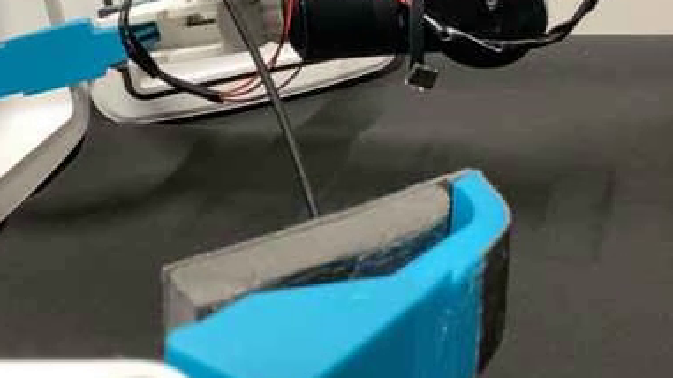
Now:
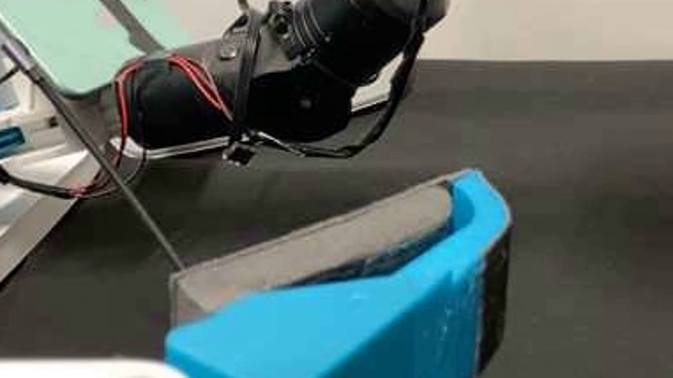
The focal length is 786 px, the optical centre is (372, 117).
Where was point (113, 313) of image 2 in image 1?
[94, 274]
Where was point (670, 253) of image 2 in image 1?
[660, 223]
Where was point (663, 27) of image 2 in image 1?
[660, 1]
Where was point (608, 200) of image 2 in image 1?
[599, 170]
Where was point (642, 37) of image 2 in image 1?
[638, 12]
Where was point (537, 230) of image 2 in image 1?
[527, 199]
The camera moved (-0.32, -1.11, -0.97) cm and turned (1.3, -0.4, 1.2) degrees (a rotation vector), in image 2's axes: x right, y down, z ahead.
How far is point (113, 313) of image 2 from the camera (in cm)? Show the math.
Match in image 1: (94, 274)
Lens distortion: small
Corrected for the turn = (94, 274) rotated by (-1.3, 0.4, -1.2) degrees = (102, 298)
Disparity in y = 298 - 313 = -15 px
Pixels from centre = 298 - 117 = 181 px
Depth = (focal length · move down - pixels from centre · move ahead) / disparity = (786 · (-1.11) - 181 · (-0.97)) / (-15) = (-872.46 - (-175.57)) / (-15) = -696.89 / (-15) = 46.5 cm
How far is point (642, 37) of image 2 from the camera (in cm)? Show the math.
Match in image 1: (638, 12)
Lens distortion: small
Corrected for the turn = (638, 12) rotated by (-1.3, 0.4, -1.2) degrees = (641, 24)
Disparity in y = 24 - 37 = -13 px
Pixels from centre = 24 - 117 = -93 px
Depth = (focal length · move down - pixels from centre · move ahead) / disparity = (786 · (-1.11) - (-93) · (-0.97)) / (-13) = (-872.46 - 90.21) / (-13) = -962.67 / (-13) = 74.1 cm
